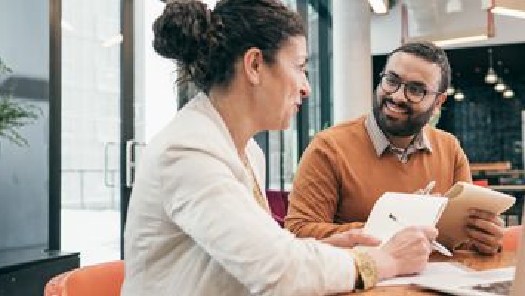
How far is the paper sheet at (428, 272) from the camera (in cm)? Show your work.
Edges: (376, 284), (468, 267)
Actual size ≈ 20.5 cm
Size in the image = √((468 − 376)² + (284 − 267)²) = 94 px
Focal length ≈ 600 px
Distance from the camera = focal length × actual size ÷ size in the image = 600 × 20.5 ÷ 94 = 130.9 cm
